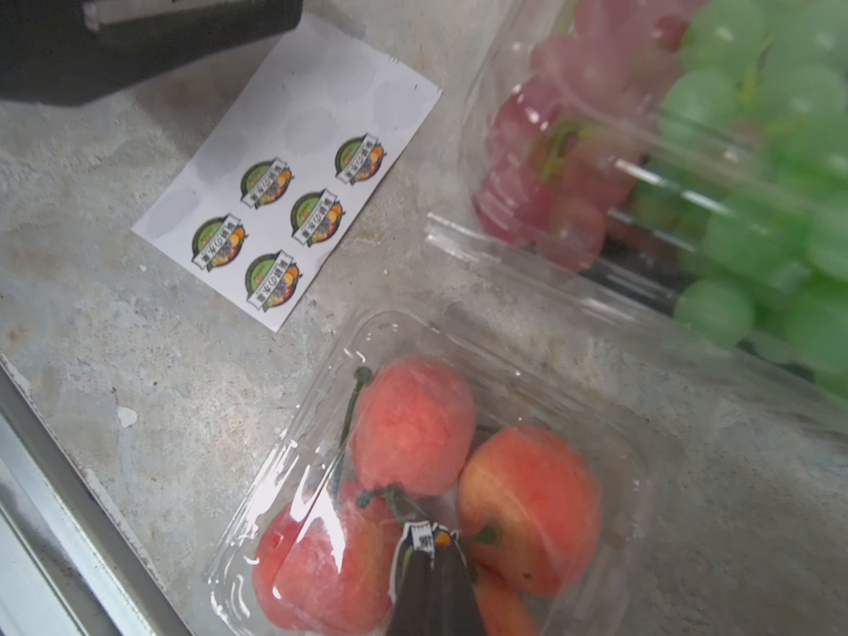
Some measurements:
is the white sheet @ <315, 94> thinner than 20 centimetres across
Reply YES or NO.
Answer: YES
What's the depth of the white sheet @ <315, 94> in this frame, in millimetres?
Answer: 183 millimetres
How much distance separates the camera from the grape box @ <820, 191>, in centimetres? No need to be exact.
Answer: 9 centimetres
